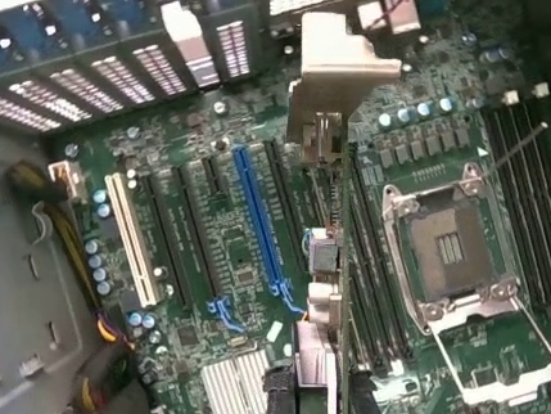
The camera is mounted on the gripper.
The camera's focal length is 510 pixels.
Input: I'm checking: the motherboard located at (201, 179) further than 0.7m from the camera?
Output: No
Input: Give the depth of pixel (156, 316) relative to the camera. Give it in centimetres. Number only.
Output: 32.7
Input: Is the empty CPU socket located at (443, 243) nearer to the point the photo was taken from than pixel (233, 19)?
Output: No
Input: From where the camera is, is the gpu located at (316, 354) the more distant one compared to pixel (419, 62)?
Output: No
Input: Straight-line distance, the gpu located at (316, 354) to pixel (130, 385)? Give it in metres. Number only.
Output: 0.203
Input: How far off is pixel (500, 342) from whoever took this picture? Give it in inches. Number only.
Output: 13.0
